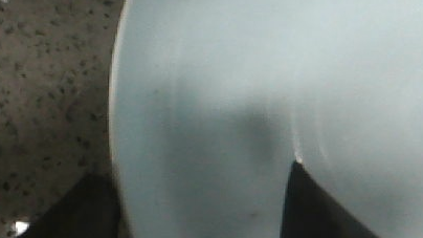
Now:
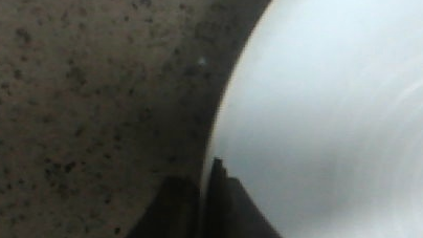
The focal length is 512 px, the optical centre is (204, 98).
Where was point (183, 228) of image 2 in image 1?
on the gripper
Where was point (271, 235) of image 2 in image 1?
on the gripper
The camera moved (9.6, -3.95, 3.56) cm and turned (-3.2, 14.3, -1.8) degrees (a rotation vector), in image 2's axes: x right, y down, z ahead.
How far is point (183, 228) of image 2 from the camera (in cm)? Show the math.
In image 1: it moves with the camera, so can't triangulate
Depth: about 9.2 cm
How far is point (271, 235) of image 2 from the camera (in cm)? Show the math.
In image 1: it moves with the camera, so can't triangulate
Depth: about 9.0 cm
